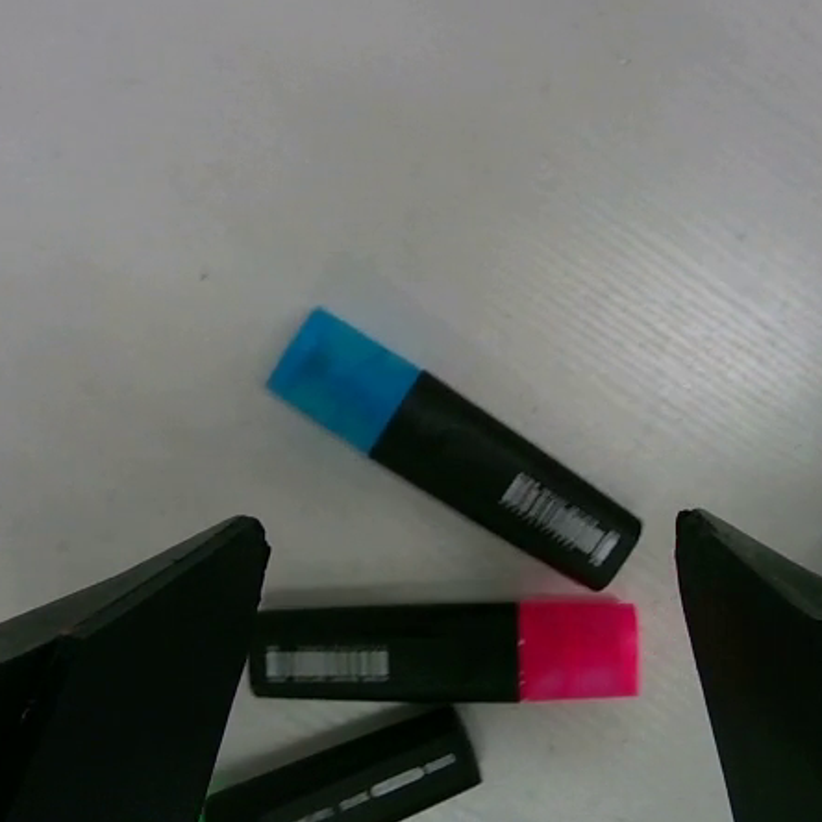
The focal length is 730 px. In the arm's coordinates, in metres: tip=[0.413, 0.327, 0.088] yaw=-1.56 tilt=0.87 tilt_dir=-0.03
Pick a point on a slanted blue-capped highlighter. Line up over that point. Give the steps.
Slanted blue-capped highlighter: at (454, 452)
Spot straight below the gripper: (467, 506)
Offset right in the image ≈ -0.004 m
Offset up in the image ≈ 0.014 m
Image right, in the arm's axes = (cos(yaw), sin(yaw)) = (cos(-1.56), sin(-1.56)) = (0.011, -1.000)
Image up, in the arm's axes = (-sin(yaw), cos(yaw)) = (1.000, 0.011)
Move = offset right × image right + offset up × image up = -0.004 × (0.011, -1.000) + 0.014 × (1.000, 0.011) = (0.014, 0.004) m
Goal = tip + move = (0.413, 0.327) + (0.014, 0.004) = (0.427, 0.331) m
Distance to move = √(0.014² + 0.004²) = 0.015 m
Already lined up (within 0.02 m)? 0.015 < 0.02, so yes
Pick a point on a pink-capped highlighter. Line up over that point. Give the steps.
Pink-capped highlighter: at (454, 652)
Spot straight below the gripper: (467, 506)
Offset right in the image ≈ -0.004 m
Offset up in the image ≈ -0.039 m
Image right, in the arm's axes = (cos(yaw), sin(yaw)) = (cos(-1.56), sin(-1.56)) = (0.011, -1.000)
Image up, in the arm's axes = (-sin(yaw), cos(yaw)) = (1.000, 0.011)
Move = offset right × image right + offset up × image up = -0.004 × (0.011, -1.000) + (-0.039) × (1.000, 0.011) = (-0.039, 0.004) m
Goal = tip + move = (0.413, 0.327) + (-0.039, 0.004) = (0.374, 0.331) m
Distance to move = √((-0.039)² + 0.004²) = 0.039 m
Already lined up (within 0.02 m)? 0.039 ≥ 0.02, so no
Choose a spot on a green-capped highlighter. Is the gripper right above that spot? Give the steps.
Green-capped highlighter: at (334, 791)
Spot straight below the gripper: (467, 506)
Offset right in the image ≈ -0.037 m
Offset up in the image ≈ -0.078 m
Image right, in the arm's axes = (cos(yaw), sin(yaw)) = (cos(-1.56), sin(-1.56)) = (0.011, -1.000)
Image up, in the arm's axes = (-sin(yaw), cos(yaw)) = (1.000, 0.011)
Move = offset right × image right + offset up × image up = -0.037 × (0.011, -1.000) + (-0.078) × (1.000, 0.011) = (-0.078, 0.036) m
Goal = tip + move = (0.413, 0.327) + (-0.078, 0.036) = (0.335, 0.363) m
Distance to move = √((-0.078)² + 0.036²) = 0.086 m
Lined up (within 0.02 m)? 0.086 ≥ 0.02, so no
